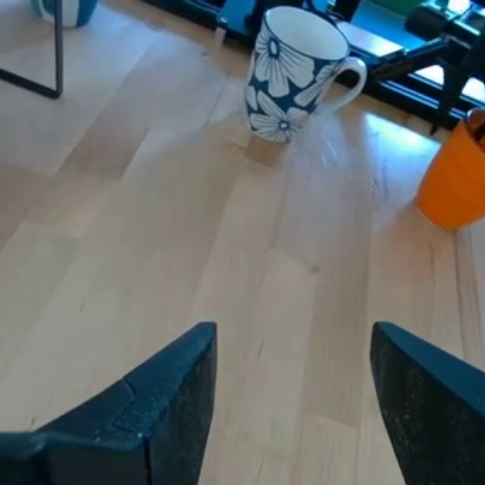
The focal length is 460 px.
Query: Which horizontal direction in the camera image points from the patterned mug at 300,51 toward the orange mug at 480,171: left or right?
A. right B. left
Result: A
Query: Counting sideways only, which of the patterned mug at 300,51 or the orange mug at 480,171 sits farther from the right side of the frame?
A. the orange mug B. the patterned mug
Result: B
